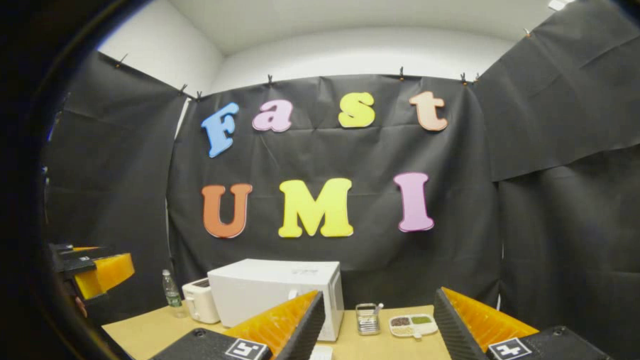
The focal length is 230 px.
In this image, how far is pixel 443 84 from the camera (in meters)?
1.113

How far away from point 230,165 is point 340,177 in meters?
0.617

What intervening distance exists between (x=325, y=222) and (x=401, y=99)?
0.833 metres

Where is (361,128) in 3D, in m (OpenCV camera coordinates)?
(0.199, -0.302, 1.149)

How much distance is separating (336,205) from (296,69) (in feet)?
3.455

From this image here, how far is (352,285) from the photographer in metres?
0.996

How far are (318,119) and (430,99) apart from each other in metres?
0.604

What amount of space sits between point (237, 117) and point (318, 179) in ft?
2.224

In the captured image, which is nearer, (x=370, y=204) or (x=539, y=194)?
(x=539, y=194)

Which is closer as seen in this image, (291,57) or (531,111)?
(531,111)

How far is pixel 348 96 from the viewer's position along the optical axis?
119.8cm

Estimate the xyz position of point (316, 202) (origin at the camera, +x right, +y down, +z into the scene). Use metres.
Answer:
(-0.019, 0.117, 1.126)

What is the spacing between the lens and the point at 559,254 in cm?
48.0

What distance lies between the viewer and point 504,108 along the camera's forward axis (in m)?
0.833

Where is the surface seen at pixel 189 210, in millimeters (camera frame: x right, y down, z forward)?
(-774, 156, 1204)

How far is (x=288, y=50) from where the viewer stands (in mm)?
1495

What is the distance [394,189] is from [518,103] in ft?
2.575

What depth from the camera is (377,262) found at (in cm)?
98.8

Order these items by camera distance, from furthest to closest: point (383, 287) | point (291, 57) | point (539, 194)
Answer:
point (291, 57), point (383, 287), point (539, 194)

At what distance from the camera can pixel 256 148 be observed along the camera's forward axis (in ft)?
4.073

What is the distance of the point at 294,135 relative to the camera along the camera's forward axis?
47.80 inches

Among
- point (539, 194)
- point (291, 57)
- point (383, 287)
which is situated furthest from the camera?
point (291, 57)
